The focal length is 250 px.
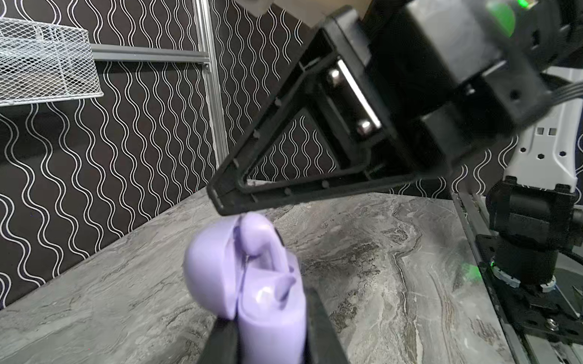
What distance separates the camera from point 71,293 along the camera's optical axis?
428 millimetres

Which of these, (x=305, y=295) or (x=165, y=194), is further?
(x=165, y=194)

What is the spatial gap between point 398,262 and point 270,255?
434 millimetres

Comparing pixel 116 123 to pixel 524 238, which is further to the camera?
pixel 116 123

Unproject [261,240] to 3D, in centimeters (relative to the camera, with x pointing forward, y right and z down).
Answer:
(8.9, -1.1, 1.9)

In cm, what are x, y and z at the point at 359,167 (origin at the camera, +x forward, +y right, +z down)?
(9.8, 2.6, -0.6)

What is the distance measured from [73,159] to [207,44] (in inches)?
20.32

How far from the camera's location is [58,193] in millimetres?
491

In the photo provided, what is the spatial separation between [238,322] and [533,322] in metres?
0.431

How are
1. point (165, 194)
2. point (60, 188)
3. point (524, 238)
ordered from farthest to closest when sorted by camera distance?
point (165, 194)
point (60, 188)
point (524, 238)

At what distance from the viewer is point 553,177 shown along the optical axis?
1.065 ft

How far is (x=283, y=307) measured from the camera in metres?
0.074

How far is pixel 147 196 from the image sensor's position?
677 millimetres

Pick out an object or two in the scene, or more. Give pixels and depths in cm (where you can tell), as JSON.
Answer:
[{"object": "purple earbud", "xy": [258, 236]}, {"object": "purple charging case", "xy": [264, 300], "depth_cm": 7.6}]

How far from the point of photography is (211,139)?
2.930 ft

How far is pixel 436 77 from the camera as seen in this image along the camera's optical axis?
3.16 inches

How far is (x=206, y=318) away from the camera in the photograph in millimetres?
377

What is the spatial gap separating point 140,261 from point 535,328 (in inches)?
24.36
